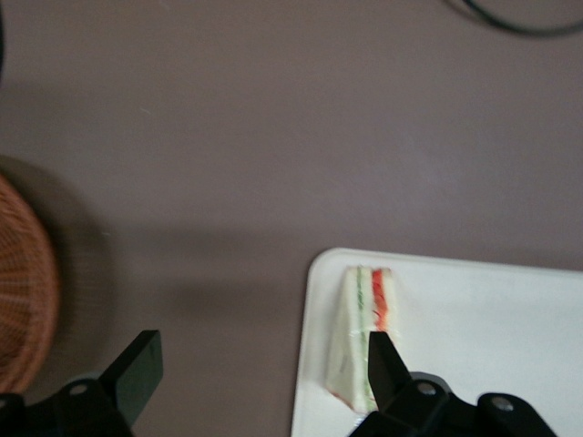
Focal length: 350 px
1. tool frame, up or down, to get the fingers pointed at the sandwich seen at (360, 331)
Move down.
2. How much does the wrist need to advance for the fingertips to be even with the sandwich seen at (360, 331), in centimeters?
Roughly 18.6 centimeters.
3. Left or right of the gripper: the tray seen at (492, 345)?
Right, as far as I can tell.
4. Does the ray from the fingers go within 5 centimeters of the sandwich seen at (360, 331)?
no
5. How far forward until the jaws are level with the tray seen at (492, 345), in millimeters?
The tray seen at (492, 345) is 211 millimeters ahead.
